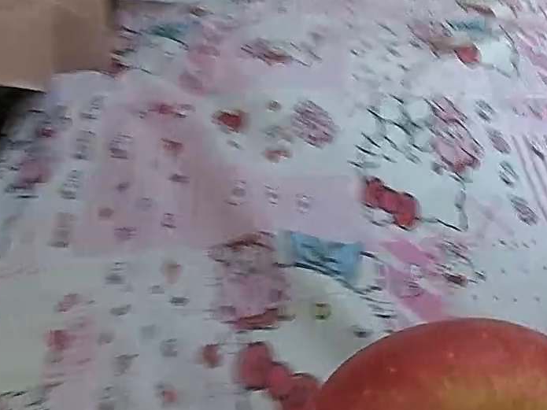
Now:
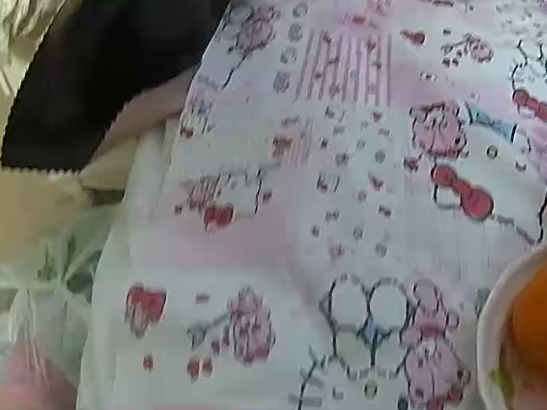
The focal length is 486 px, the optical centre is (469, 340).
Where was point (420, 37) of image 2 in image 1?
[238, 120]
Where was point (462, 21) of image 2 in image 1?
[300, 82]
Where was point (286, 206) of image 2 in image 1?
out of view
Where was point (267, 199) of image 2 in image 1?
out of view
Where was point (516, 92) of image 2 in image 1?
[366, 185]
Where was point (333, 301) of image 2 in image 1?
out of view
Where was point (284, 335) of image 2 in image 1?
out of view
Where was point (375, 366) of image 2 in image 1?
out of view
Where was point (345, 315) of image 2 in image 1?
out of view
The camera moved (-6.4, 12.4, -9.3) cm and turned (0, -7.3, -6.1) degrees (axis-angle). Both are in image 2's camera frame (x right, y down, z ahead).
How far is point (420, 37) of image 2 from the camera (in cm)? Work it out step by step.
Same point in image 1: (238, 120)
Lens distortion: too large to triangulate
Depth ≈ 42.0 cm
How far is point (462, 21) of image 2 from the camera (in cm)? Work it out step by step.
Same point in image 1: (300, 82)
Lens distortion: too large to triangulate
Depth ≈ 44.5 cm
